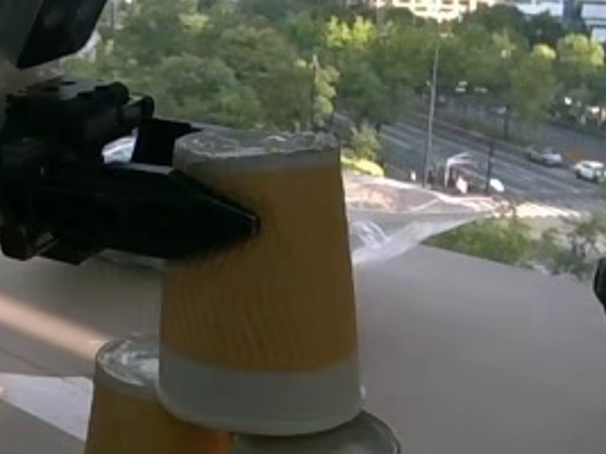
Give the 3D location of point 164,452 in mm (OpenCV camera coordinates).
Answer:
(-48, 77, 304)

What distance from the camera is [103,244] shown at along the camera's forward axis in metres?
0.290

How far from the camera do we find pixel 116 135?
32.0 centimetres

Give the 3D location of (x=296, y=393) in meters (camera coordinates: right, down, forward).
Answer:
(-0.003, 0.051, 0.277)

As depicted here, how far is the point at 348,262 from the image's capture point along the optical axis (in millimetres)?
287

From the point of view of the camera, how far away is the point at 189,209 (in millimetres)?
266

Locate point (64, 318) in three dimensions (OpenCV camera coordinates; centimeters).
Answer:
(-15.5, 6.0, 57.0)

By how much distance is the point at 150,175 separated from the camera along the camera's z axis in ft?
0.905

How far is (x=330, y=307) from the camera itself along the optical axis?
279 millimetres

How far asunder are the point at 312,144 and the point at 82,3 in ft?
0.328

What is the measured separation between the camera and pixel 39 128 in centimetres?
30.2

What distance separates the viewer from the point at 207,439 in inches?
12.13

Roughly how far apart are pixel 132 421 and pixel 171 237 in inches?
2.82

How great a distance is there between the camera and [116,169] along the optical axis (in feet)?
0.930
